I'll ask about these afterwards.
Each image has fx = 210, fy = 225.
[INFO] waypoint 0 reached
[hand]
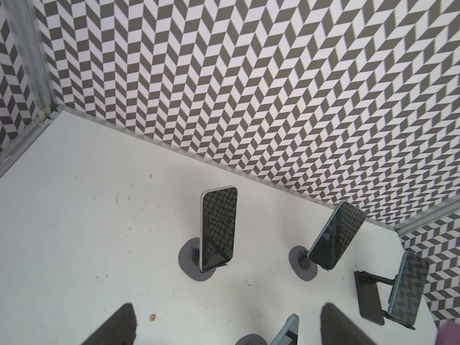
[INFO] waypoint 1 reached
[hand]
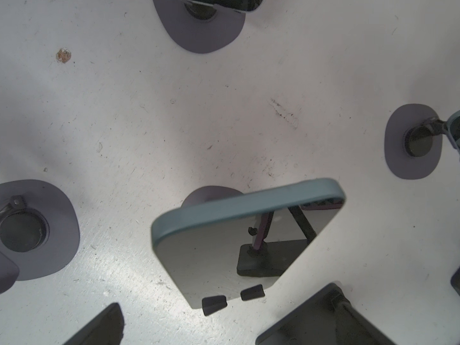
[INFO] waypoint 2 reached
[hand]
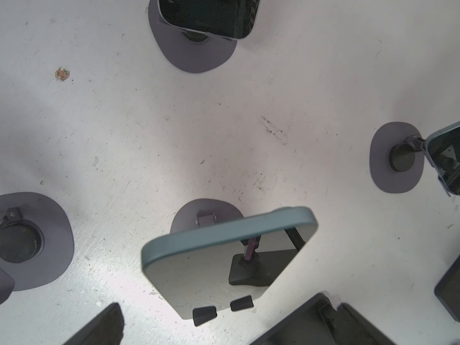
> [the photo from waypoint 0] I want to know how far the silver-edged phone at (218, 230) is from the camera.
Looks like 36.8 cm.
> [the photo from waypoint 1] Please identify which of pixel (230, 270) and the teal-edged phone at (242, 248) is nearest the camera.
Should be the teal-edged phone at (242, 248).
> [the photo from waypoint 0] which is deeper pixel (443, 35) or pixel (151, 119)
Pixel (151, 119) is farther.
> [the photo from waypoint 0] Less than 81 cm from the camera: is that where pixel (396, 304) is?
yes
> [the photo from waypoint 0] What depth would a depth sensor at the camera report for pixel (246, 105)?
It's about 53.2 cm away.
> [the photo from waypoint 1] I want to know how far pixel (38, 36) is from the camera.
18.7 cm, roughly.
